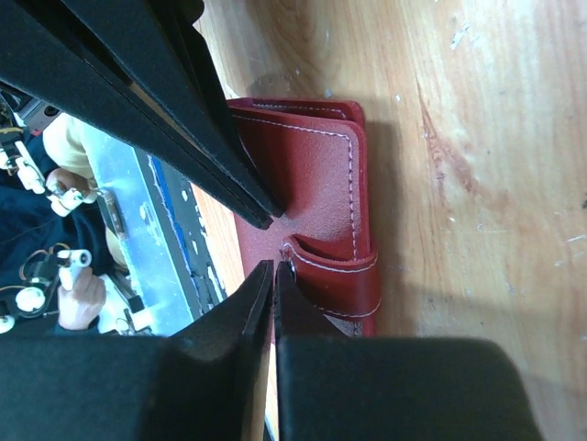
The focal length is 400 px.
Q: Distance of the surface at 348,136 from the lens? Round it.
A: 10 cm
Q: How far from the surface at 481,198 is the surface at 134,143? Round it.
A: 9 cm
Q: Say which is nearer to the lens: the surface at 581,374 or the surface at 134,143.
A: The surface at 581,374
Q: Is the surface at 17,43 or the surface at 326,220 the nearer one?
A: The surface at 17,43
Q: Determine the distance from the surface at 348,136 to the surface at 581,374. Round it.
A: 7 cm
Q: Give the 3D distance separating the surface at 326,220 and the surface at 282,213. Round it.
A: 2 cm
